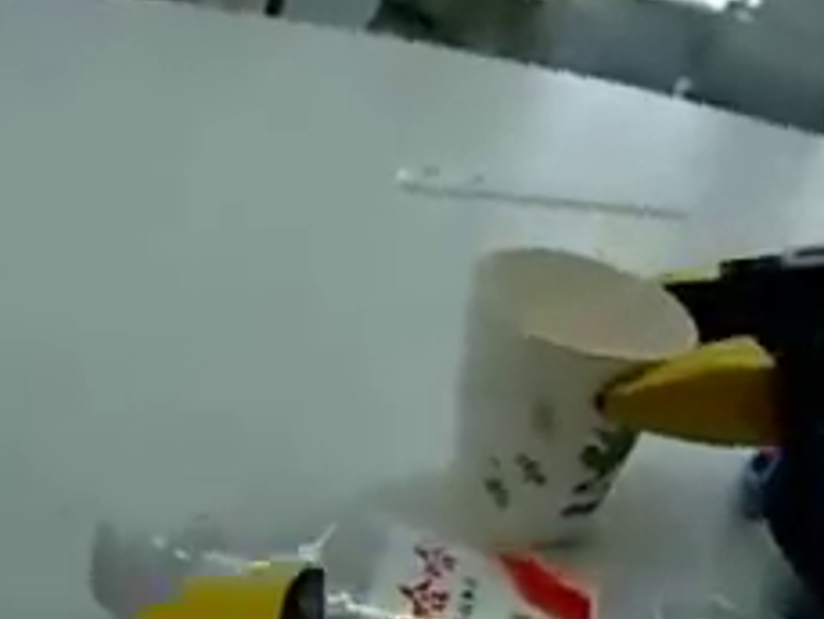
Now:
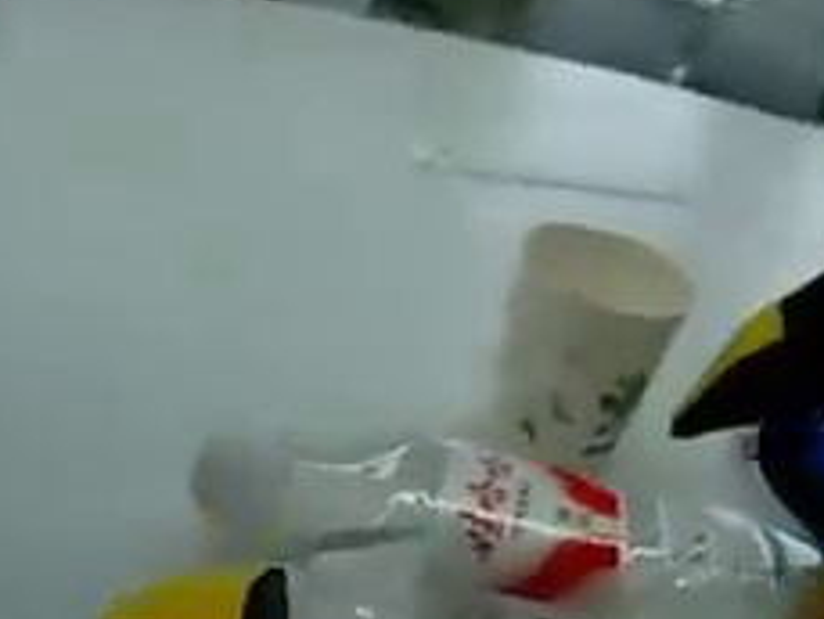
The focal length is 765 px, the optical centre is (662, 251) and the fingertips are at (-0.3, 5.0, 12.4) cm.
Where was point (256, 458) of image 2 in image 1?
[151, 549]
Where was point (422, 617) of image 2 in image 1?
out of view
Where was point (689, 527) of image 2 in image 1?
out of view
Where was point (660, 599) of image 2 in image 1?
out of view
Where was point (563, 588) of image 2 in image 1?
out of view
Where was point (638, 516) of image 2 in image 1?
[614, 617]
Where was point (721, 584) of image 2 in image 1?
out of view
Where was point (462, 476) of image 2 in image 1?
[394, 575]
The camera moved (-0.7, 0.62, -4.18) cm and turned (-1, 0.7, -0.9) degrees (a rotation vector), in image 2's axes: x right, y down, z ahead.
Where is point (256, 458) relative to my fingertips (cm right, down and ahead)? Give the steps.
Match in image 1: (151, 549)
Lens distortion: too large to triangulate
Estimated depth ≈ 17.4 cm
Right of the camera ≈ -10.6 cm
Down from the camera ≈ 5.4 cm
From the fingertips = (right, down, depth) - fingertips = (-10.6, 5.4, 17.4) - (-0.3, 5.0, 12.4) = (-10.3, 0.4, 5.0) cm
Is that point where the fingertips would close? no
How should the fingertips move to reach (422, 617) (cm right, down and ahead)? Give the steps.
Match in image 1: out of view, so can't triangulate
Estimated depth ≈ 16.8 cm
Right of the camera ≈ -6.0 cm
Down from the camera ≈ 9.1 cm
From the fingertips = (right, down, depth) - fingertips = (-6.0, 9.1, 16.8) - (-0.3, 5.0, 12.4) = (-5.7, 4.1, 4.4) cm
Is that point where the fingertips would close? no
